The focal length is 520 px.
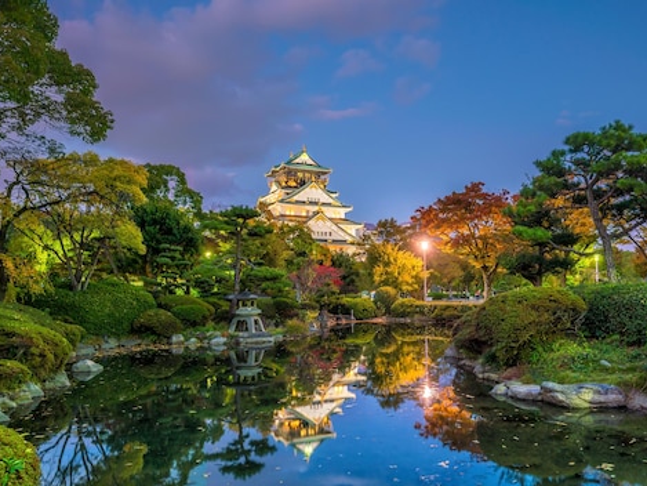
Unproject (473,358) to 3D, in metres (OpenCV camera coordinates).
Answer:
(3.77, 2.89, 12.96)

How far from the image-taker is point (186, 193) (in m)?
32.5

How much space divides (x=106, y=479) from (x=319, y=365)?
8425 mm

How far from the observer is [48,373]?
10562mm

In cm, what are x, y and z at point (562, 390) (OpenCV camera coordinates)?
(394, 242, 846)

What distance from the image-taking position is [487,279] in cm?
2419

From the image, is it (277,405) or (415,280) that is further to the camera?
(415,280)

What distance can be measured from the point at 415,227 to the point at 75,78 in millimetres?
28544

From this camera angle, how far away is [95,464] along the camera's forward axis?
5998 mm

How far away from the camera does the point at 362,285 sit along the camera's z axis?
3371cm

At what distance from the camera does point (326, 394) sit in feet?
32.7

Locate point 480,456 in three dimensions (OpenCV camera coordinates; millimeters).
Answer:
(1851, 2507, 6073)

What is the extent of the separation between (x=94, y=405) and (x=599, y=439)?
7866mm

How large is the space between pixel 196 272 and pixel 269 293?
3.31 m

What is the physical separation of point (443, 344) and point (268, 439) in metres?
12.6

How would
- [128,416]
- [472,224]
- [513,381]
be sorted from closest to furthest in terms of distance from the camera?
[128,416]
[513,381]
[472,224]

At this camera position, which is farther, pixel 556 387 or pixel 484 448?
pixel 556 387

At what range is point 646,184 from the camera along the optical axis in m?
13.8

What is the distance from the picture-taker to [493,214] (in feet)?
75.3

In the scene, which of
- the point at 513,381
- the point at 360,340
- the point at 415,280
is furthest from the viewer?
the point at 415,280

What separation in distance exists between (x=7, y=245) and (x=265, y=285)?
30.1ft

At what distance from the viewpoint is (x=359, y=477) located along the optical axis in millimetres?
5591

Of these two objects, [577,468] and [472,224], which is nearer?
[577,468]
